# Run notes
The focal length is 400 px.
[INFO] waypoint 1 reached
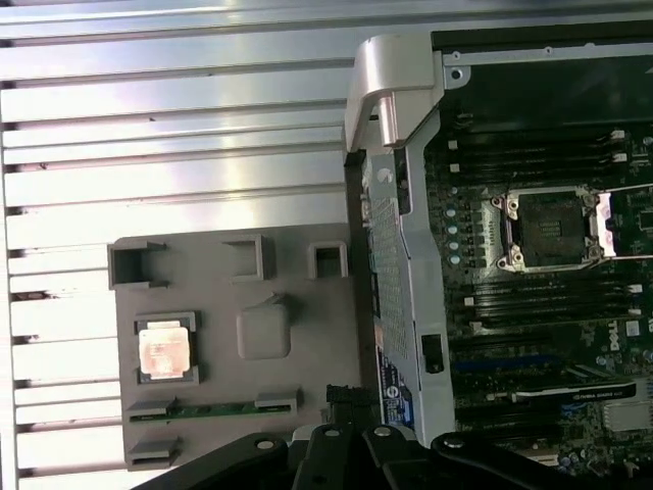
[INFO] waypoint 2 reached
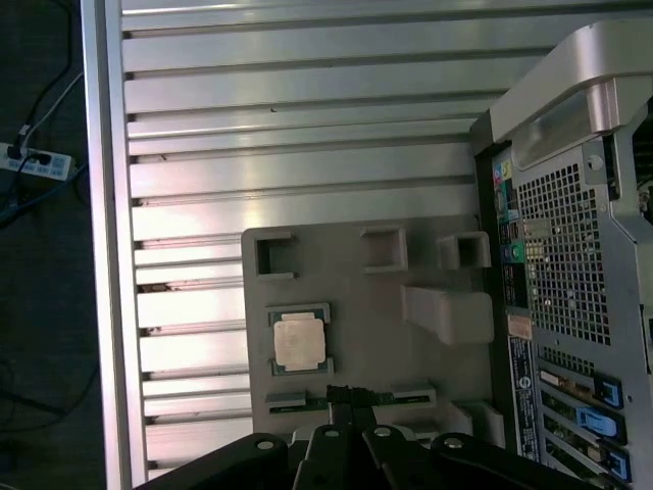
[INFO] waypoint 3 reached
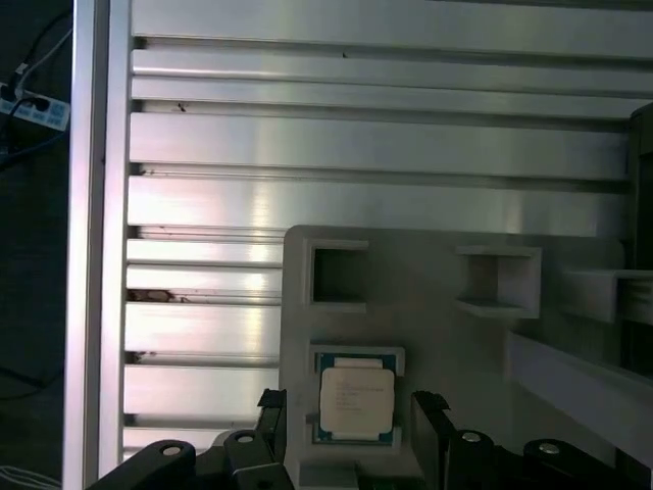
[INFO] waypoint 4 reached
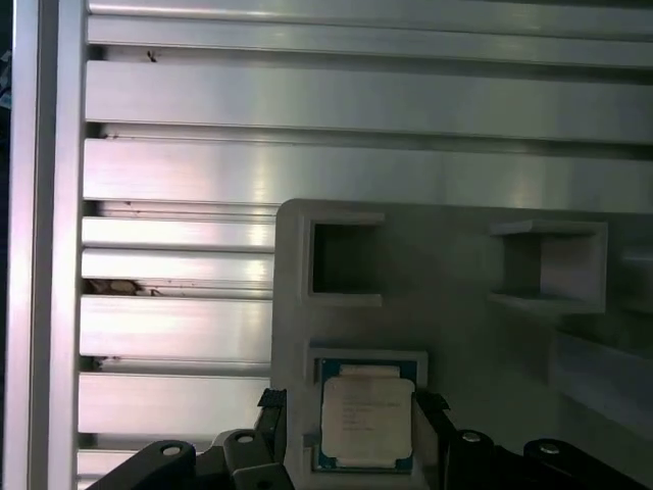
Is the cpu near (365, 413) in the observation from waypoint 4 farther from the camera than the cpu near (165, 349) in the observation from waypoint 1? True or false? false
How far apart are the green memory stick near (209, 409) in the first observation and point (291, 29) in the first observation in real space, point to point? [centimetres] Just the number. 35.9
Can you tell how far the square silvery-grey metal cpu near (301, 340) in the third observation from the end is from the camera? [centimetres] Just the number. 34.7
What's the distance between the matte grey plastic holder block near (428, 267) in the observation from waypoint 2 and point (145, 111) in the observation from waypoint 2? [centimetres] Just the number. 30.0
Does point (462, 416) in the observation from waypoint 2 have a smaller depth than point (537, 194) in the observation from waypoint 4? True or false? false
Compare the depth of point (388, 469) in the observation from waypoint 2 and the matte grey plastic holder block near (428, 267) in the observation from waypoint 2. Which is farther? matte grey plastic holder block near (428, 267) in the observation from waypoint 2
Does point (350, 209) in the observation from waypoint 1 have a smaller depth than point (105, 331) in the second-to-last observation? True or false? false
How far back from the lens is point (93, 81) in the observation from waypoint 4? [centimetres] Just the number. 20.3
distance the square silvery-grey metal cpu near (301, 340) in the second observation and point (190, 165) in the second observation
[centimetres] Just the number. 18.8
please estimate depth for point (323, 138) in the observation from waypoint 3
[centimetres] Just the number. 25.5
